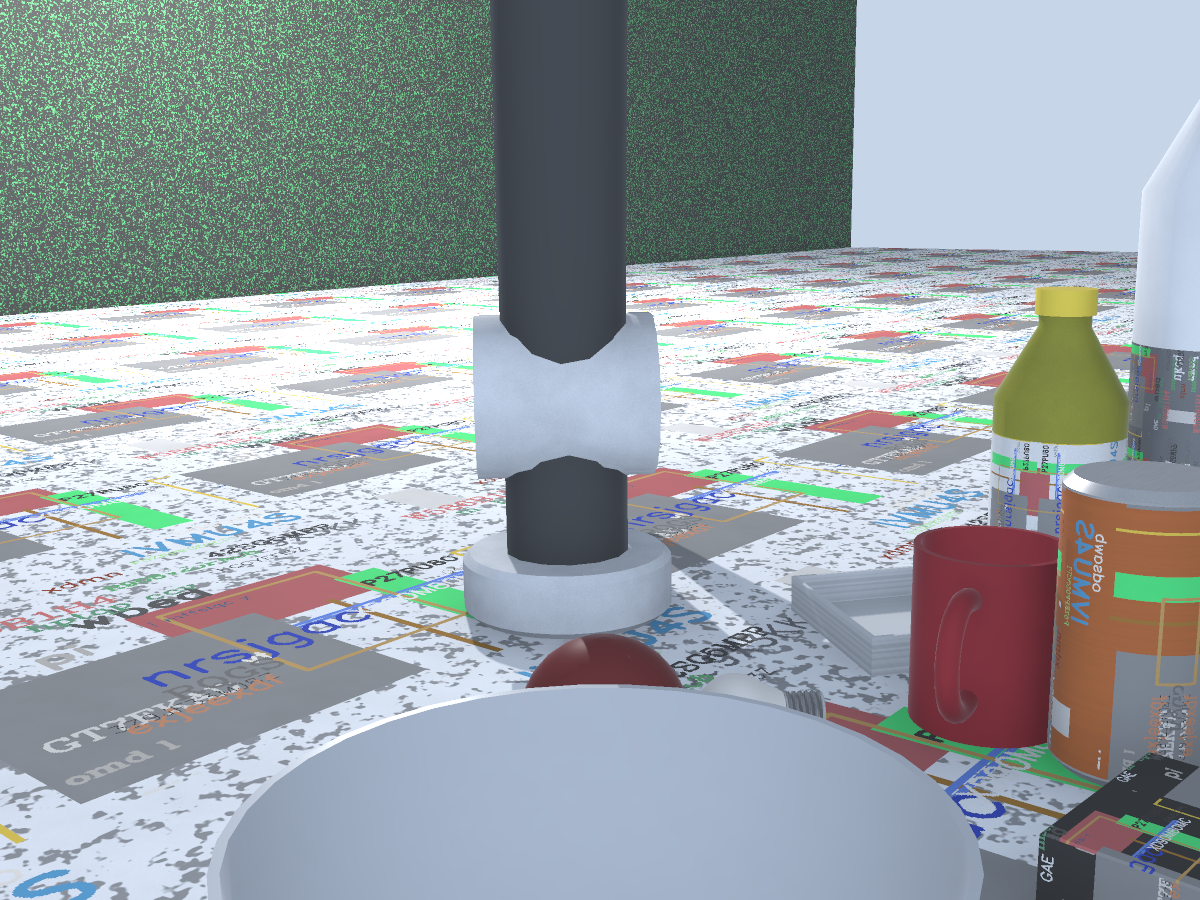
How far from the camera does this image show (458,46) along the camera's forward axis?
142.57 inches

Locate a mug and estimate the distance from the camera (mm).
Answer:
(993, 635), 536 mm

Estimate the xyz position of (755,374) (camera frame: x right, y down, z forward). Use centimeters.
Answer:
(20.5, -9.9, 167.8)

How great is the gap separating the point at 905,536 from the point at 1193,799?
44.7 centimetres

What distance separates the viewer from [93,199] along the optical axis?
2.838 meters

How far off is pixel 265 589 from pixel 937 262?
3767mm

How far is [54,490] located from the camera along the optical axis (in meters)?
1.058

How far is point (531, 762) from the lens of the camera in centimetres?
42.1

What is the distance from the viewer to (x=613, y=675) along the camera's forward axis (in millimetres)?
472

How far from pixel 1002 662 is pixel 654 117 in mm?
3999

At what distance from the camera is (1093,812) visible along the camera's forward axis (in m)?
0.429

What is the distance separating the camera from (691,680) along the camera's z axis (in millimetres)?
625

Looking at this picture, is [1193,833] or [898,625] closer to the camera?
[1193,833]

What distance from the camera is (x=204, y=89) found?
3.019 metres

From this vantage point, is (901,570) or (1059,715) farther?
(901,570)

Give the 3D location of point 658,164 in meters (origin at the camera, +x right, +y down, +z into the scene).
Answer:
(0.201, -0.983, 4.392)

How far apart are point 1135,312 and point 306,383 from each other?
46.83 inches

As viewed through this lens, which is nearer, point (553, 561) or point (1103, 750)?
point (1103, 750)
